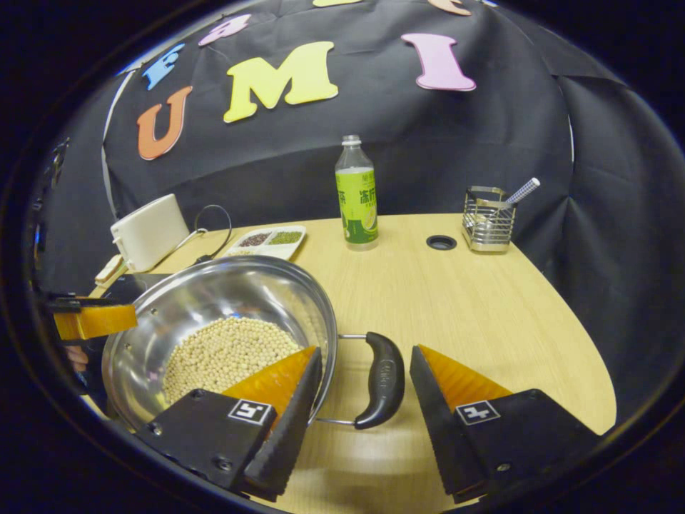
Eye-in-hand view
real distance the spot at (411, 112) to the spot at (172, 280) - 66.5 cm.
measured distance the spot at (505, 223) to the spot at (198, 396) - 42.3 cm.
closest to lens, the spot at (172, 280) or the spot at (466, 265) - The spot at (172, 280).
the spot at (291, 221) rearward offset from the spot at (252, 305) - 43.0 cm.
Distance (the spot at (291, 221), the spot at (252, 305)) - 47.2 cm.
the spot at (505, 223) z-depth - 30.0 cm.
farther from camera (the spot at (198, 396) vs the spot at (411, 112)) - The spot at (411, 112).
